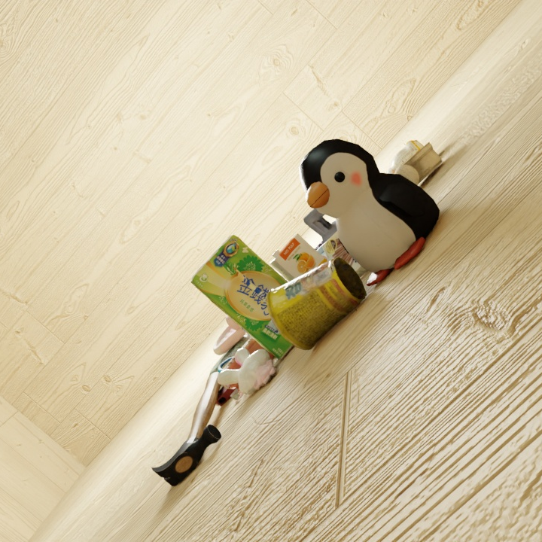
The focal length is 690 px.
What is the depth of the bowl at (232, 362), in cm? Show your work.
Edges: (245, 335), (221, 396)
Actual size ≈ 13.9 cm
Size in pixels = √((245 - 221)² + (396 - 335)²) = 66 px
Distance = focal length × actual size / size in pixels = 690 × 13.9 / 66 = 145.3 cm
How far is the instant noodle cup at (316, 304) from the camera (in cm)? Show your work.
Edges: (279, 331), (351, 266)
Actual size ≈ 13.0 cm
Size in pixels = √((351 - 279)² + (331 - 266)²) = 97 px
Distance = focal length × actual size / size in pixels = 690 × 13.0 / 97 = 92.5 cm
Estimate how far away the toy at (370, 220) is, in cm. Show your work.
Edges: (322, 141), (412, 259)
Actual size ≈ 19.5 cm
Size in pixels = √((412 - 322)² + (259 - 141)²) = 148 px
Distance = focal length × actual size / size in pixels = 690 × 19.5 / 148 = 90.9 cm
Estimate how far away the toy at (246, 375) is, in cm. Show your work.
Edges: (221, 385), (270, 355)
Actual size ≈ 9.0 cm
Size in pixels = √((270 - 221)² + (385 - 355)²) = 57 px
Distance = focal length × actual size / size in pixels = 690 × 9.0 / 57 = 108.9 cm
